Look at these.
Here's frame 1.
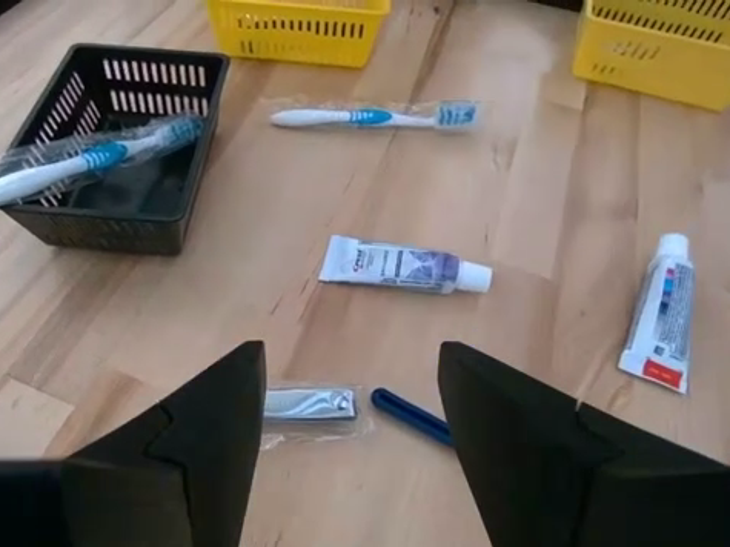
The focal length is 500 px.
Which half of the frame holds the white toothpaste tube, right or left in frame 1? right
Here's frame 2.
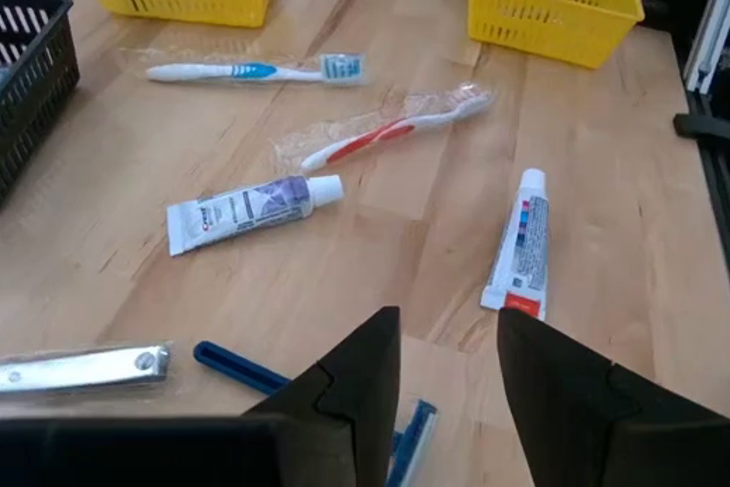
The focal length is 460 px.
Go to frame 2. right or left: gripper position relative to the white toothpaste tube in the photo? right
